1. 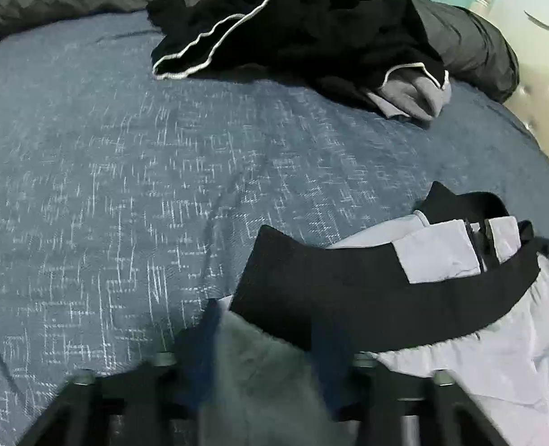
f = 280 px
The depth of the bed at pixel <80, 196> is 0.145 meters.
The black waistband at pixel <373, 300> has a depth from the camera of 0.137 meters.
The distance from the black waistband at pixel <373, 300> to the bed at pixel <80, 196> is 0.185 meters.
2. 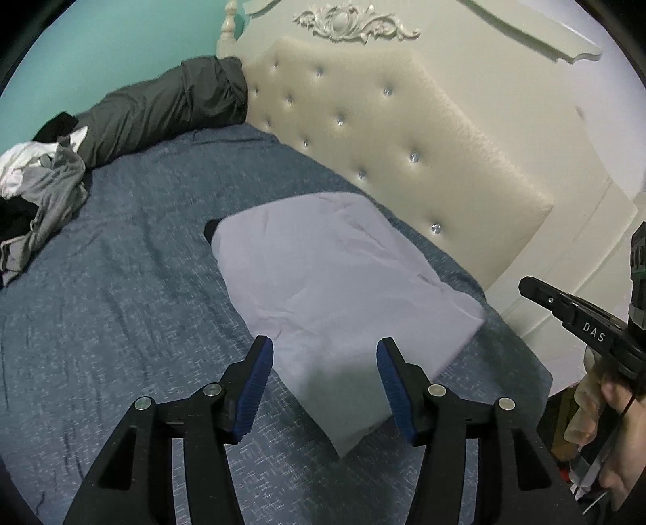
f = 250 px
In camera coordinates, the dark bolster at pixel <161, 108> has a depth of 0.513 meters.
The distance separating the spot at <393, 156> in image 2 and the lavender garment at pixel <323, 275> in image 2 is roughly 0.269 meters.
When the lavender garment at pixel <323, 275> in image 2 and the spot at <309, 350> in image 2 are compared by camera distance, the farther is the lavender garment at pixel <323, 275> in image 2.
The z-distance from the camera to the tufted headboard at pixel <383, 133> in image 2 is 0.388 meters.
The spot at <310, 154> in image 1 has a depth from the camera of 0.231 meters.
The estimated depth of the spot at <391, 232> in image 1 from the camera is 0.172 meters.
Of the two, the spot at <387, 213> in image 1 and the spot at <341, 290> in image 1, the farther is the spot at <387, 213> in image 1.
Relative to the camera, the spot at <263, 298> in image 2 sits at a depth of 0.266 meters.
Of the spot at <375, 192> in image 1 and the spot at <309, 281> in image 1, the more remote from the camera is the spot at <375, 192> in image 1.
